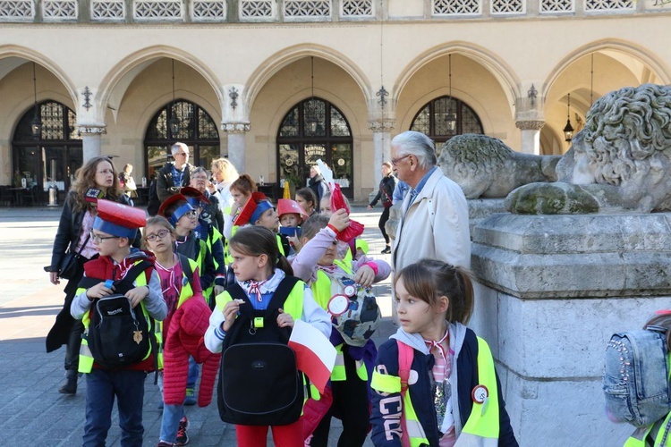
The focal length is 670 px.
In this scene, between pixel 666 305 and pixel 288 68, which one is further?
pixel 288 68

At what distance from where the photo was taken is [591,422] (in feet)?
9.37

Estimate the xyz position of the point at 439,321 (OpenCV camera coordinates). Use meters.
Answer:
(0.36, 0.34, 2.31)

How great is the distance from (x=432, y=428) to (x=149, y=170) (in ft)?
80.5

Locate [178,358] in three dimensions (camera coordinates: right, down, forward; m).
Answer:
(-0.93, 0.79, 3.95)

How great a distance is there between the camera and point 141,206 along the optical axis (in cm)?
2408

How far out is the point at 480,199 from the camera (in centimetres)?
467

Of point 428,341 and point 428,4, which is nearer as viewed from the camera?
point 428,341

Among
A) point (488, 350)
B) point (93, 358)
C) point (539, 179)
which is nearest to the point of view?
point (488, 350)

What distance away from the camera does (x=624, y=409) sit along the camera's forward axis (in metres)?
1.76

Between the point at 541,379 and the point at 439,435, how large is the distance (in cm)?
81

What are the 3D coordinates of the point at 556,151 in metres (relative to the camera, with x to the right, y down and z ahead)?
(9.40, -3.06, 28.41)

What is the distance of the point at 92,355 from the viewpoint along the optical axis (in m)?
3.44

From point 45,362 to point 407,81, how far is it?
64.5 feet

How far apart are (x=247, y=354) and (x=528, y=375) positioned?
46.6 inches

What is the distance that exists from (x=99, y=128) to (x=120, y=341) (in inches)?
786

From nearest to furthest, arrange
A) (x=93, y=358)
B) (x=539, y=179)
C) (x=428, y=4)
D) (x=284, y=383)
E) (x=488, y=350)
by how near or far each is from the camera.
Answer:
(x=488, y=350) < (x=284, y=383) < (x=93, y=358) < (x=539, y=179) < (x=428, y=4)

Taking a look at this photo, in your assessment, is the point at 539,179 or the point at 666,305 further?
the point at 539,179

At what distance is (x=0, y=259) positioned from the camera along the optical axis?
1175cm

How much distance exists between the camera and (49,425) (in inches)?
171

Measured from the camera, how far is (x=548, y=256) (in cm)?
283

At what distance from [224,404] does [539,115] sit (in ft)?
65.9

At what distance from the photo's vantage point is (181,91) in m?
24.8
